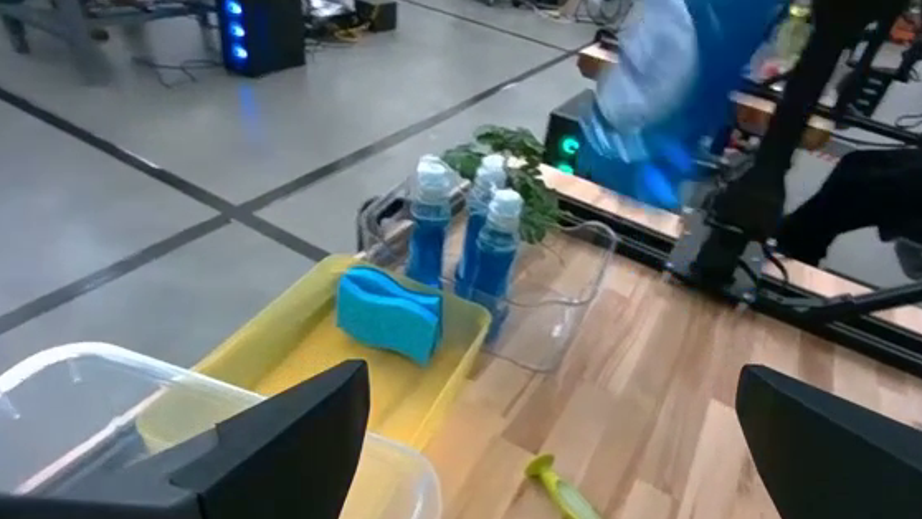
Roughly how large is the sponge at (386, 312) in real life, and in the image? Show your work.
Real span ≈ 11.0 cm
Opposite edges: (337, 292), (439, 335)
Span in the image = √((439 - 337)² + (335 - 292)²) = 111 px
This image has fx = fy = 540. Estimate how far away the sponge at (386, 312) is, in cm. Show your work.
Depth = focal length × real span / span in the image = 540 × 11.0 / 111 = 53.5 cm
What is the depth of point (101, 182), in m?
2.12
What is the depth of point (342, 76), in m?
3.40
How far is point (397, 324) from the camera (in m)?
0.53
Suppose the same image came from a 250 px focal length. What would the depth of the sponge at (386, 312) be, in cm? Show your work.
Depth = focal length × real span / span in the image = 250 × 11.0 / 111 = 24.8 cm
